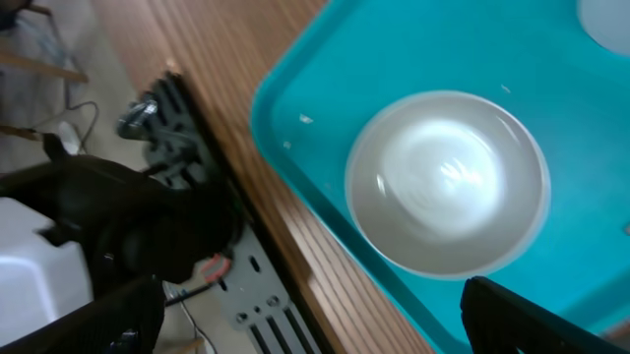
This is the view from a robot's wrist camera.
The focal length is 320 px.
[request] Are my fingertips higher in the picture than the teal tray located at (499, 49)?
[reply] no
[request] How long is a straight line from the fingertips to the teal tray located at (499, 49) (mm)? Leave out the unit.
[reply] 230
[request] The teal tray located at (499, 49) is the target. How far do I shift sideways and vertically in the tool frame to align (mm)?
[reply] 135 right / 59 up
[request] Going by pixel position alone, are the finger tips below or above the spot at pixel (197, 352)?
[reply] above
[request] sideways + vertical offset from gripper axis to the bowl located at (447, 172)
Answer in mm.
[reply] 103 right / 28 down
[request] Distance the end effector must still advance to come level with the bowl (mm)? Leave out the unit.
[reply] 152
